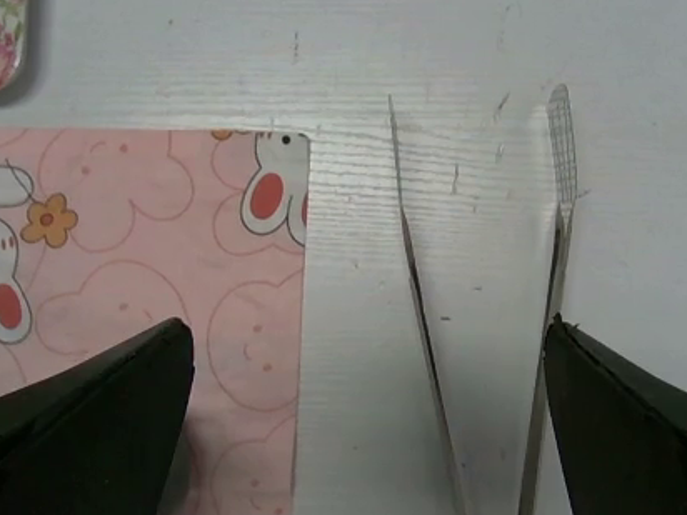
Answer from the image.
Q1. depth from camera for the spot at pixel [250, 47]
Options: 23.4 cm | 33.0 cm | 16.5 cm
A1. 33.0 cm

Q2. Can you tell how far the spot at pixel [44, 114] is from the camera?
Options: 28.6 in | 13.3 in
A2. 13.3 in

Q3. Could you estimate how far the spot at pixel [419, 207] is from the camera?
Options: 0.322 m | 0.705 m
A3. 0.322 m

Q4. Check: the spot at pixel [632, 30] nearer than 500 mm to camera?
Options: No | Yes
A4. Yes

